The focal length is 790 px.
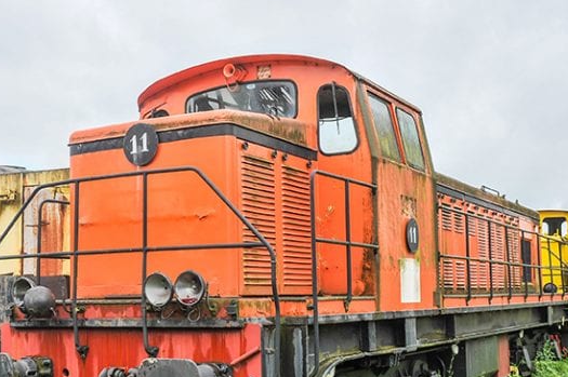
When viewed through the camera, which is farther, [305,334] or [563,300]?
[563,300]

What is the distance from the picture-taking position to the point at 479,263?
31.0 feet

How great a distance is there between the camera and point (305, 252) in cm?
600

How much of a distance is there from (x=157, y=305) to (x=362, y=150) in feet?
7.58

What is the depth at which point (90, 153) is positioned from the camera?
596 centimetres

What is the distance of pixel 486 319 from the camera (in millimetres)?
9145

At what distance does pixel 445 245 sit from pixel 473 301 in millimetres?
898

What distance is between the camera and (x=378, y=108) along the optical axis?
697 cm

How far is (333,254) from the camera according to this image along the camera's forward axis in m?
6.45

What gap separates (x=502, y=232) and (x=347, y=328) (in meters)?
5.60

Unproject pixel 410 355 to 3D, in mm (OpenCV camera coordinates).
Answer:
(1216, 1616, 7634)

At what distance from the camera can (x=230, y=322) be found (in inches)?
191

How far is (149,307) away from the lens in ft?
16.6

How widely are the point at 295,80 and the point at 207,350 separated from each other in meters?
2.48

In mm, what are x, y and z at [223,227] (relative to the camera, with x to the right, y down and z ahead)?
(-414, 266, 5378)

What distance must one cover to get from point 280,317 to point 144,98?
302cm

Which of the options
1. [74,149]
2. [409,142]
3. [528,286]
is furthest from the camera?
[528,286]

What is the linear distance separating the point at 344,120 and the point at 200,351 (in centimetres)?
243

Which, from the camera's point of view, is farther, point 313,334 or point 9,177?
point 9,177

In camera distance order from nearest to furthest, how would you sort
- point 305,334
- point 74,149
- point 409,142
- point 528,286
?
point 305,334, point 74,149, point 409,142, point 528,286

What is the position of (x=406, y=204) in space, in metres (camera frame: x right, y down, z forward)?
(1.08, 0.15, 7.11)

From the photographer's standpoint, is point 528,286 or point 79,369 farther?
point 528,286

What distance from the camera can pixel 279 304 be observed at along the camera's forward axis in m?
4.93
